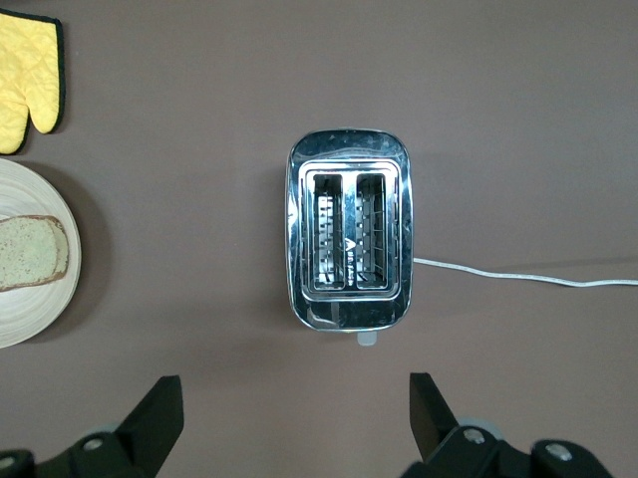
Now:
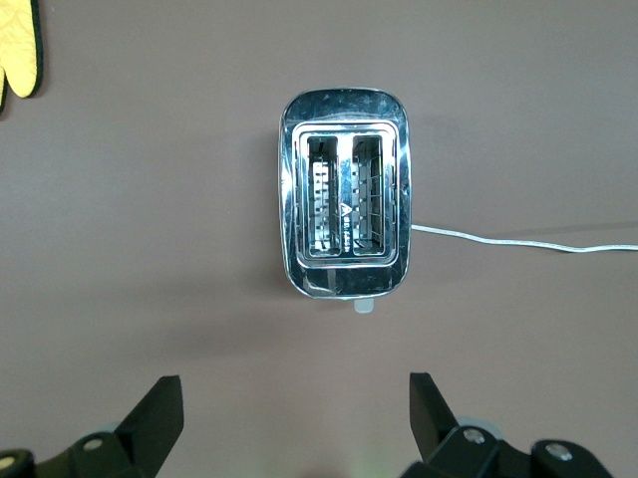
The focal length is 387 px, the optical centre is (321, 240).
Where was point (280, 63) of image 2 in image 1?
[288, 103]
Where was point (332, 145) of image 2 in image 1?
[337, 182]
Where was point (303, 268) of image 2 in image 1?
[307, 301]
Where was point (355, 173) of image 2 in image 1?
[359, 208]
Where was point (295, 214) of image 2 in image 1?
[301, 248]
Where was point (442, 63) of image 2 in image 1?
[442, 104]
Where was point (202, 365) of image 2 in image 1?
[205, 396]
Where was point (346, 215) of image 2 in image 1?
[350, 250]
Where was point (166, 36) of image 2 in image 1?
[181, 77]
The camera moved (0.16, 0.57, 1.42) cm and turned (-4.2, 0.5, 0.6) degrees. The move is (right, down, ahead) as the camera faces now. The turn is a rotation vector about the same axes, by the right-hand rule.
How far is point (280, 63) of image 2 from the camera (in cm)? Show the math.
Same point in image 1: (288, 103)
Lens distortion: small
Without the rotation = (288, 103) rotated by (4.2, -0.5, -0.6) degrees = (282, 70)
Disparity in y = 70 - 63 = 7 px, too small to triangulate
Depth ≈ 60.6 cm
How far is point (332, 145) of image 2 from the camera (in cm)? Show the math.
Same point in image 1: (337, 182)
Lens distortion: small
Without the rotation = (337, 182) rotated by (4.2, -0.5, -0.6) degrees = (333, 152)
Disparity in y = 152 - 145 = 7 px, too small to triangulate
Depth ≈ 46.5 cm
